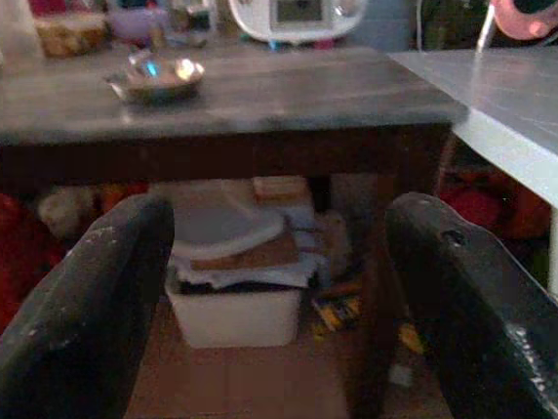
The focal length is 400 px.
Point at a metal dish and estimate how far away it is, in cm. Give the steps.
Position in the image: (145, 88)
Edge pixels: (106, 81), (200, 81)
Size in pixels = 200 - 106 = 94 px
True size ≈ 12.5 cm
Depth = focal length * true size / size in pixels = 400 * 12.5 / 94 = 53.2 cm
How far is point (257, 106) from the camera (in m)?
0.478
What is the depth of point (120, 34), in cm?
87.5
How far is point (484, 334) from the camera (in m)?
0.060
